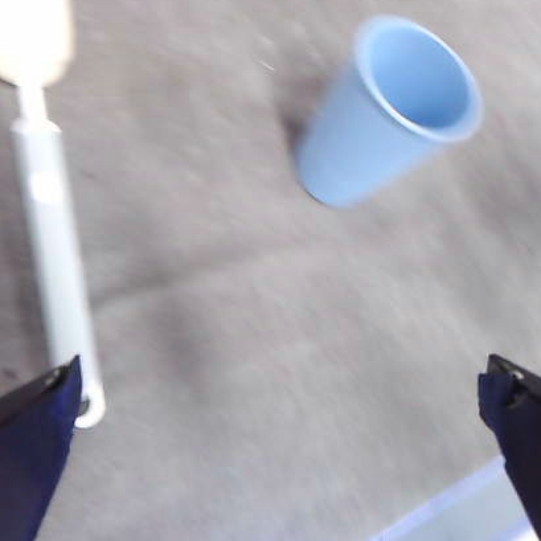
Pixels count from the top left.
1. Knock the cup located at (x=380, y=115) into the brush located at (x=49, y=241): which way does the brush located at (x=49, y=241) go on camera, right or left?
left
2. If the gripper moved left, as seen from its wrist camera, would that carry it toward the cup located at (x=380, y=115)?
no
